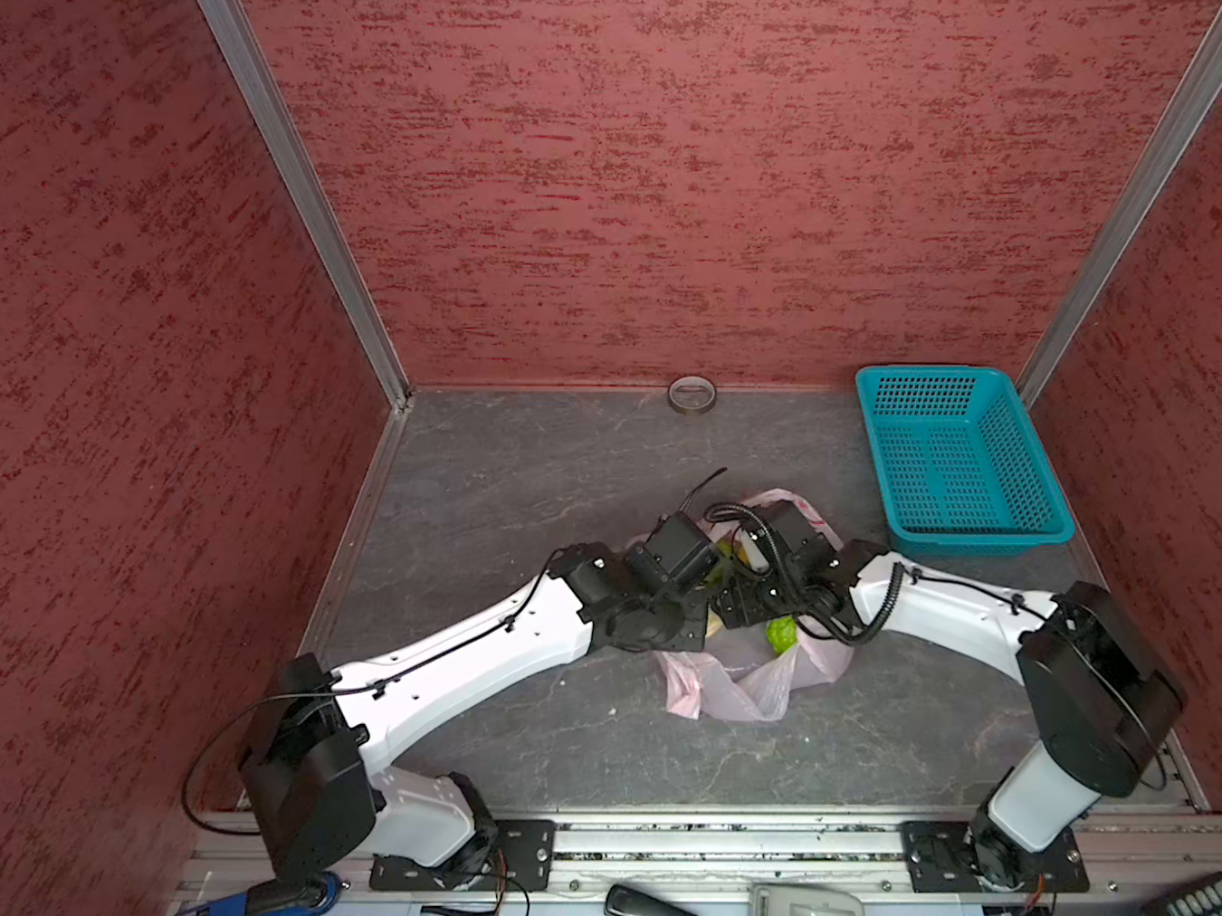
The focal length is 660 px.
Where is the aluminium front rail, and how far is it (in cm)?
(651, 855), 76.5 cm
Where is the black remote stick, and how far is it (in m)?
(624, 903), 0.689 m
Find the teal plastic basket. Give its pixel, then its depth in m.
(963, 468), 1.130 m
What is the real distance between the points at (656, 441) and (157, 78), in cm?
79.2
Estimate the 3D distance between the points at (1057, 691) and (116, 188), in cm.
95.5
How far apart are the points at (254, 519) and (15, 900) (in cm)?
41.9
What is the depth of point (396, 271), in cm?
108.1
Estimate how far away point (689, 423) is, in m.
1.204
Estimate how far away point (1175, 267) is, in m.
0.909
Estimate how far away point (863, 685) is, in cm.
88.8
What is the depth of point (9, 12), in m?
0.546
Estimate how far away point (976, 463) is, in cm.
113.5
